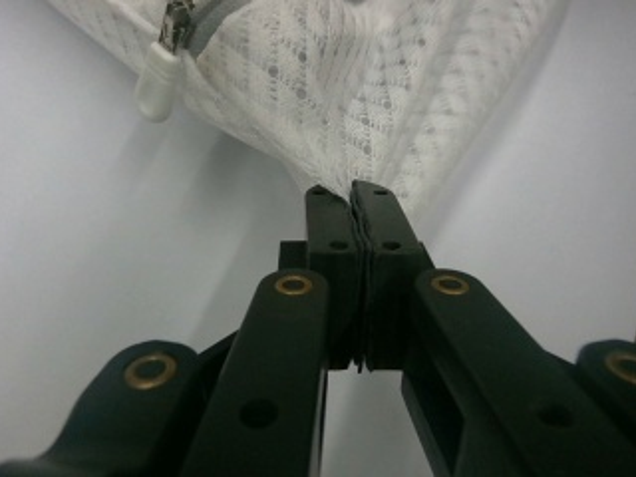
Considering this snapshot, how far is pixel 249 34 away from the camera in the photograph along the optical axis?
0.359 ft

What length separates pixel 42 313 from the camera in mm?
120

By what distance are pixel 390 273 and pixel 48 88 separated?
127 mm

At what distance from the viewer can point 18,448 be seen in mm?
111

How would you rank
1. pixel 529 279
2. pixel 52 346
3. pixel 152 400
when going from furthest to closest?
pixel 529 279 → pixel 52 346 → pixel 152 400

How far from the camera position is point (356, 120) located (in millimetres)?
134

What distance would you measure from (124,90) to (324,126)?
6.8 cm

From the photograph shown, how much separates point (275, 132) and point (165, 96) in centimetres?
3.0

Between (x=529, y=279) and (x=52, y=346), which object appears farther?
(x=529, y=279)

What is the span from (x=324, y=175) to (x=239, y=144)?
4.0cm

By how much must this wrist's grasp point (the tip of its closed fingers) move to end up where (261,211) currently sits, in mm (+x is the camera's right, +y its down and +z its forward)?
(-22, -4, 27)

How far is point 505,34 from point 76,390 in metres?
0.173

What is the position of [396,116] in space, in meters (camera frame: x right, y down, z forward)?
(0.024, -0.038, 0.133)

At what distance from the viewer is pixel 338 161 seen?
0.122m

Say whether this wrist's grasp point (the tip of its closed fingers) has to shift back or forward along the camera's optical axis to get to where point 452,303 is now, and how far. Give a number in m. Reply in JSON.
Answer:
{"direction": "back", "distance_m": 0.039}

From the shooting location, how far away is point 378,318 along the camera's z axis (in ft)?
0.266

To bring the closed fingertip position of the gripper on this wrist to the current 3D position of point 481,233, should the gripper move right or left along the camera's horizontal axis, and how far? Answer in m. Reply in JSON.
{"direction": "right", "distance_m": 0.049}

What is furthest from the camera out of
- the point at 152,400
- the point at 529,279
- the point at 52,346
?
the point at 529,279

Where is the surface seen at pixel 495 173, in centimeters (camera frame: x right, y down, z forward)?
(6.1, -2.2, 14.7)

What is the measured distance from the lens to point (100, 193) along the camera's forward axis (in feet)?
0.427

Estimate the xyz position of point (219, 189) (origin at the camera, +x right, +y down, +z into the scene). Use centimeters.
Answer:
(-3.1, -1.5, 13.5)

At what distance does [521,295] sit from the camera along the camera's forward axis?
0.451 ft

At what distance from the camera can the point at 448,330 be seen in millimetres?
62

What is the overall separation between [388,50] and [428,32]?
1.4cm

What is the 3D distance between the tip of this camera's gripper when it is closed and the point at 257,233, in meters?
0.034

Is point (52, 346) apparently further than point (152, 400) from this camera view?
Yes
